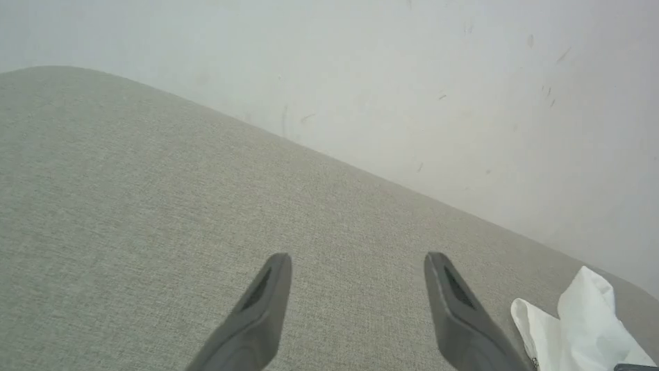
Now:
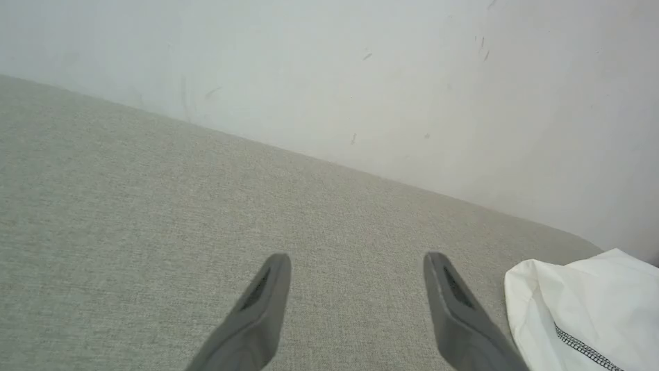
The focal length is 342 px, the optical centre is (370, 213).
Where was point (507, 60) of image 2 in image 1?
[572, 108]
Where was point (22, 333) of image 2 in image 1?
[193, 264]
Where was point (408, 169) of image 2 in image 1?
[467, 199]
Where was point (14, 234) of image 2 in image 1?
[185, 200]
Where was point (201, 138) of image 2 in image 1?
[301, 151]
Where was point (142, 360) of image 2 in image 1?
hidden
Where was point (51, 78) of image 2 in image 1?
[184, 94]
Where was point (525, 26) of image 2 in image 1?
[592, 78]
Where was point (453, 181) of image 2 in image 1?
[510, 216]
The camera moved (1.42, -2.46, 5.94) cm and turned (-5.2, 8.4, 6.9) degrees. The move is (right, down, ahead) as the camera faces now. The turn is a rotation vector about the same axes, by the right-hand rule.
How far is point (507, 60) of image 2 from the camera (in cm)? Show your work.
In image 1: (572, 108)
Lens distortion: small
With the camera's turn undone = (572, 108) rotated by (5.2, -8.4, -6.9) degrees = (500, 62)
Shift in x = 500 - 507 = -7 px, too small to triangulate
Estimated depth ≈ 54.3 cm
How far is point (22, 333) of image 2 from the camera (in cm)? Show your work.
In image 1: (193, 264)
Lens distortion: too large to triangulate
Estimated depth ≈ 14.6 cm
